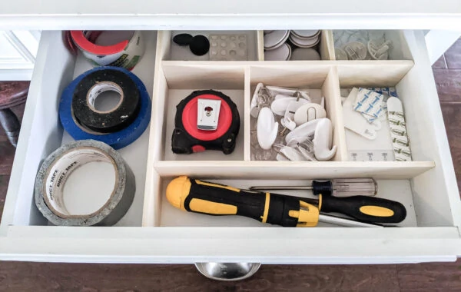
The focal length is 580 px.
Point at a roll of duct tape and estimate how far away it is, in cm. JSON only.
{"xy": [64, 170], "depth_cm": 64.3}
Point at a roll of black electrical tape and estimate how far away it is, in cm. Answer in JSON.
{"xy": [111, 114], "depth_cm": 64.8}
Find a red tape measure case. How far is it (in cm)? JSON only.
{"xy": [204, 137], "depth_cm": 65.9}
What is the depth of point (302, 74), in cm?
69.0
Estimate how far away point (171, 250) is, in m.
0.57
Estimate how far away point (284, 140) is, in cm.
69.0
